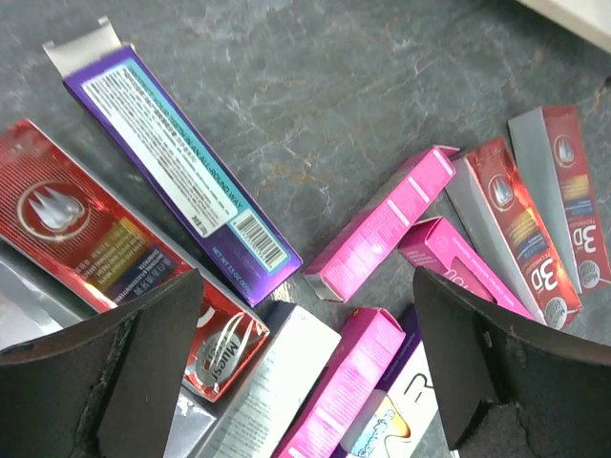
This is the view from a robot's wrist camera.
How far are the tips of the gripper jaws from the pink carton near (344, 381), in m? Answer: 0.151 m
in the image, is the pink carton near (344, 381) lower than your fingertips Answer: yes
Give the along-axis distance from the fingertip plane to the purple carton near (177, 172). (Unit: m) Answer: 0.102 m
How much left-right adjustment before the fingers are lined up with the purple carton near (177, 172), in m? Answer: 0.085 m left
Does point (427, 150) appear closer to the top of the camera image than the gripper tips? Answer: yes
